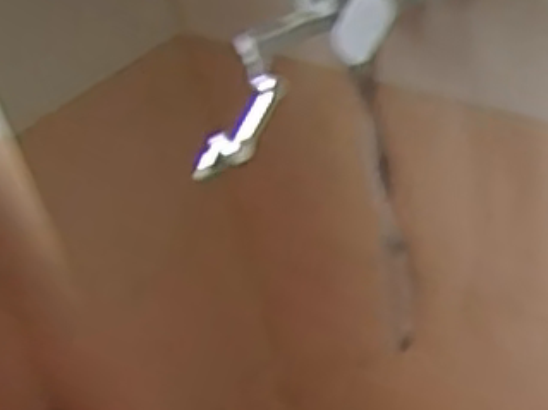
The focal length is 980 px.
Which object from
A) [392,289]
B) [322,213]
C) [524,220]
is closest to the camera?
[524,220]

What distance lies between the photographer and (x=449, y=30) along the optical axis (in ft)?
3.429

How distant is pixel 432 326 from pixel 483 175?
250mm

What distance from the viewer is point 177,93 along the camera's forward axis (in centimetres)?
144.6

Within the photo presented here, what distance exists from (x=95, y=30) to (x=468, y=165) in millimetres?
515

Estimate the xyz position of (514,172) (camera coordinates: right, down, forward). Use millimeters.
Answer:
(275, -39, 1109)

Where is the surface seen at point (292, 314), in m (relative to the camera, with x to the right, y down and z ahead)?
(0.032, 0.182, 1.638)

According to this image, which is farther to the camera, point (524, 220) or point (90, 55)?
point (90, 55)

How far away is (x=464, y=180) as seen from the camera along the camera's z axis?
1.131 m

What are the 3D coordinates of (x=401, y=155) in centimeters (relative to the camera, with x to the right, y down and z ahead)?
(14.5, -5.7, 112.2)

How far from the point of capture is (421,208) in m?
1.160

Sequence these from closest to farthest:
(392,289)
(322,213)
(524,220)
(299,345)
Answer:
(524,220) < (392,289) < (322,213) < (299,345)

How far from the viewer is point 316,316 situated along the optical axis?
161.8cm

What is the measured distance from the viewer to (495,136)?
3.584ft

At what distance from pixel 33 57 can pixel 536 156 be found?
615mm

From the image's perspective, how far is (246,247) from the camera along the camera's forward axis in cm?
157.8

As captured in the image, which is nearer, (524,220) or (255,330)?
(524,220)

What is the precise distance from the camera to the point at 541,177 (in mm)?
1101

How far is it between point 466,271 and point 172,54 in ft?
1.687

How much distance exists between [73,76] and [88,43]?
4.6 cm

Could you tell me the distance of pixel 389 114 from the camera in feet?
3.587

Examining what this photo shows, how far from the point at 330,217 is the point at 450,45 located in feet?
1.567
